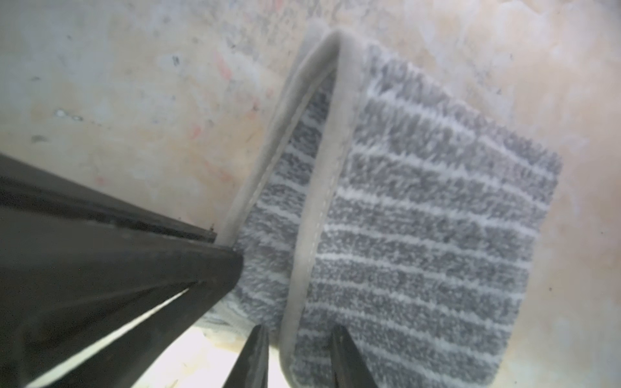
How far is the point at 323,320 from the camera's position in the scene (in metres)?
0.086

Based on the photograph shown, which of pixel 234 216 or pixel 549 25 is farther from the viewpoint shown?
pixel 549 25

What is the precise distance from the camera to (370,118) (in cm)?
7.0

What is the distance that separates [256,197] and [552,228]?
173 mm

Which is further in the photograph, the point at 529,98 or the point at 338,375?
the point at 529,98

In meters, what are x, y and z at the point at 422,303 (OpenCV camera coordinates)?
(0.048, 0.040, 0.090)

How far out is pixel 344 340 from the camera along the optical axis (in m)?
0.080

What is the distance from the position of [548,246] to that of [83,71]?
254 millimetres

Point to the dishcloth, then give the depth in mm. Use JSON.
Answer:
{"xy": [419, 219], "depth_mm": 82}

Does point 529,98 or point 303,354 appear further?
point 529,98

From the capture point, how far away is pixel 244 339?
10.9cm

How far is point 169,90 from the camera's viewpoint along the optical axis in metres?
0.098

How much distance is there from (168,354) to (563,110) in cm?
24.7

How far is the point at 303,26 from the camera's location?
104 millimetres

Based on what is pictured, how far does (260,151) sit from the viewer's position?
0.326 ft

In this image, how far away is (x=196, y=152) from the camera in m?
0.101

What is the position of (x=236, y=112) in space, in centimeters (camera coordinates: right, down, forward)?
(-3.3, -3.8, 10.2)

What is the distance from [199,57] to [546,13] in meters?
0.187
